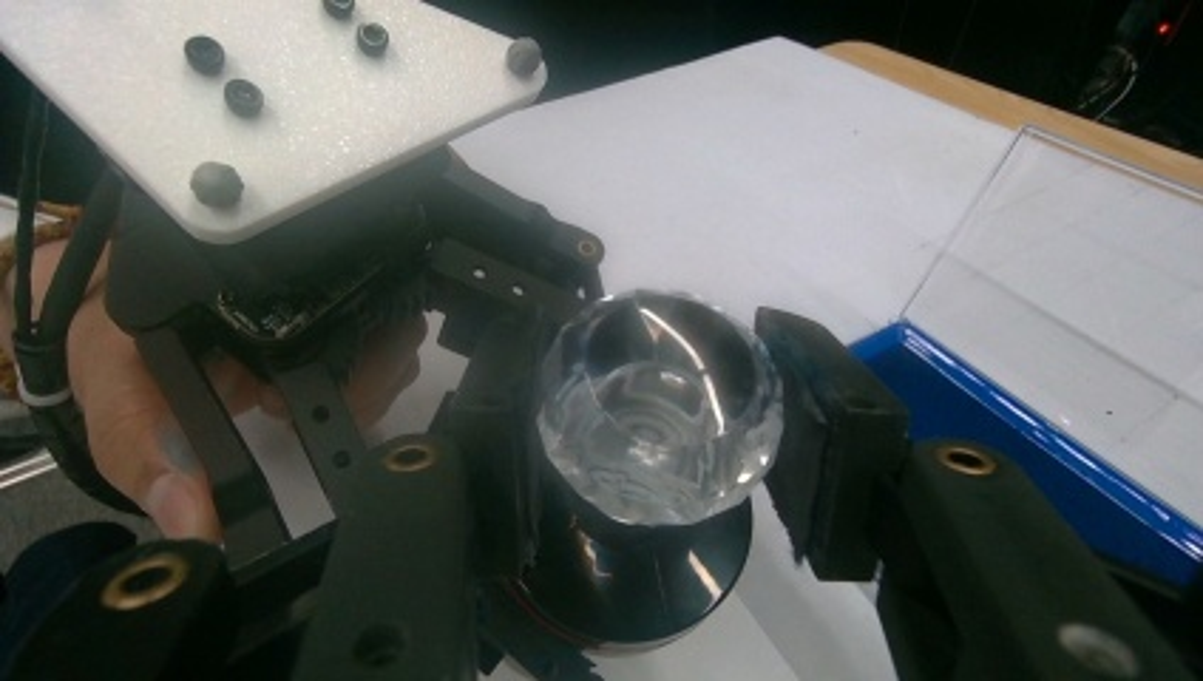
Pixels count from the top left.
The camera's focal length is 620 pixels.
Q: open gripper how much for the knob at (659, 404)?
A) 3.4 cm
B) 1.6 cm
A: A) 3.4 cm
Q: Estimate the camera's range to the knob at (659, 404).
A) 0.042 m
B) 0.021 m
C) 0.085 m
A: C) 0.085 m
